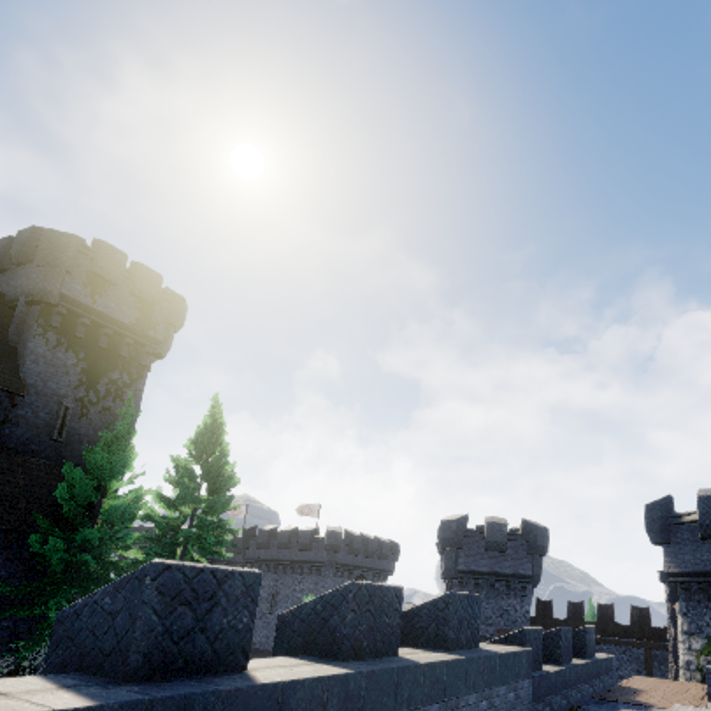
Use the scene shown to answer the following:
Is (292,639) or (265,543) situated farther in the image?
(265,543)

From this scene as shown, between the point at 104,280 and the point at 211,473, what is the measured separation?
461 inches

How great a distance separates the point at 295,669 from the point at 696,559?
2251 centimetres

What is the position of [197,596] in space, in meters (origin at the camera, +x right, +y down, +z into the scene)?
(-1.45, 2.28, 5.27)

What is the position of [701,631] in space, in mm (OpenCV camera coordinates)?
(14654, 11708, 20801)

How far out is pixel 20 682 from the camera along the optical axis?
441 centimetres

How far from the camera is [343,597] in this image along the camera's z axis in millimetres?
7136

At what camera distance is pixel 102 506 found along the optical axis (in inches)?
972

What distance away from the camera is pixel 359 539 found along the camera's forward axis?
50749mm

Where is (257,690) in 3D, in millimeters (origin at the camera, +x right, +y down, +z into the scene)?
(-863, 2998, 4820)

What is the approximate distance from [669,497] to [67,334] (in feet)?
99.6

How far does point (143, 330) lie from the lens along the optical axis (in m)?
33.2

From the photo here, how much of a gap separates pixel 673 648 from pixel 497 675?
20725 millimetres

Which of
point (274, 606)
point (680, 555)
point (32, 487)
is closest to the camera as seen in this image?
point (680, 555)

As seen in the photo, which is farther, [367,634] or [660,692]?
[660,692]

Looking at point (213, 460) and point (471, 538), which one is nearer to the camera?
point (213, 460)

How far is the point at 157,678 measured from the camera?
4.80 m

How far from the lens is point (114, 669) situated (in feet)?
15.5

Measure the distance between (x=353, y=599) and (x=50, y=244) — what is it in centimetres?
2836

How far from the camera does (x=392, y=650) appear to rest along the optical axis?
761 centimetres

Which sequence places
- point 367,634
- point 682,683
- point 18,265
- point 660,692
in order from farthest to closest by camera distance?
point 18,265
point 682,683
point 660,692
point 367,634

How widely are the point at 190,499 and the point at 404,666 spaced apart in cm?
2210

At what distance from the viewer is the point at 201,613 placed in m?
5.26
